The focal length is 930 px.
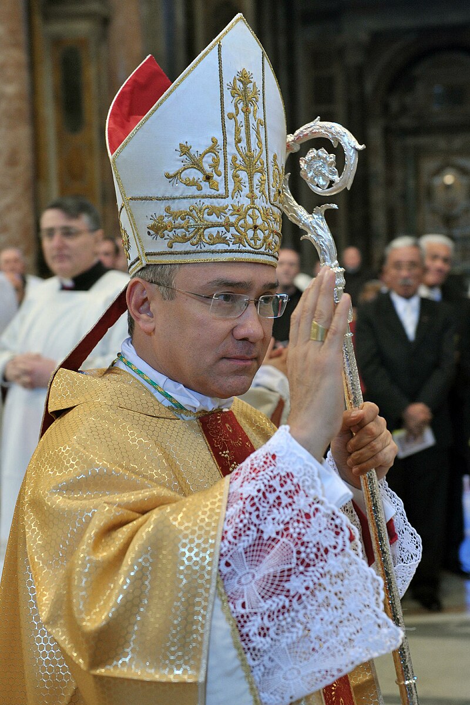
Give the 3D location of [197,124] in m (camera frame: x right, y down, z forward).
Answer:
(-0.07, -0.45, 1.83)

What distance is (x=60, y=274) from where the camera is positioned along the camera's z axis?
191 inches

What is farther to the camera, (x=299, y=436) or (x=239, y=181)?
(x=239, y=181)

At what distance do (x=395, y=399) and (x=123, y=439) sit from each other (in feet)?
12.0

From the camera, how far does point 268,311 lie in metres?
1.82

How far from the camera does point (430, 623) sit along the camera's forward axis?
4.86m

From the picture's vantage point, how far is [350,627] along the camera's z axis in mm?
1453

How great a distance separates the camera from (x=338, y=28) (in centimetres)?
1517

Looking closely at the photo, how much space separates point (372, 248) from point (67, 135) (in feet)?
25.5

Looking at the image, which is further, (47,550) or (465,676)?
(465,676)

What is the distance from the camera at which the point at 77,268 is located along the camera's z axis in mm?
4809

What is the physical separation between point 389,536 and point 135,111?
107 centimetres

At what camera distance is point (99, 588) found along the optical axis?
1.48 metres

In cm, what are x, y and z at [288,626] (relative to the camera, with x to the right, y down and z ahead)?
(8, 43, 146)

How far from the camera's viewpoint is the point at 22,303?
566 centimetres

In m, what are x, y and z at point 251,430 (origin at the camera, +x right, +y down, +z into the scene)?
(0.04, 0.18, 2.15)

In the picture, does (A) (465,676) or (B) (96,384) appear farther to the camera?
(A) (465,676)

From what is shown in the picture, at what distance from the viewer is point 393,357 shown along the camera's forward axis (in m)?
5.37

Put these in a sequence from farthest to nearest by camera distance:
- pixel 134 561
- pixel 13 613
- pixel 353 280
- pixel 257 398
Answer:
pixel 353 280
pixel 257 398
pixel 13 613
pixel 134 561

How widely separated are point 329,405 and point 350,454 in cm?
43

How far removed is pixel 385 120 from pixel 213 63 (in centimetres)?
1431

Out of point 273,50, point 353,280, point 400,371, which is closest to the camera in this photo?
point 400,371

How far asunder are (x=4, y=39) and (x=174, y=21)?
3.63 metres
